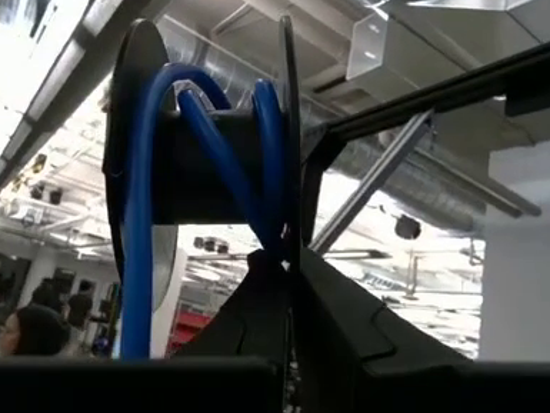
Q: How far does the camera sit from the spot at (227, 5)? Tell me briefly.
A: It's roughly 8.4 ft from the lens.
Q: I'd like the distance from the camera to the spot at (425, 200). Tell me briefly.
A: 12.4 ft, roughly.
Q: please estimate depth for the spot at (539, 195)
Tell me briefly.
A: Maybe 11.5 ft.
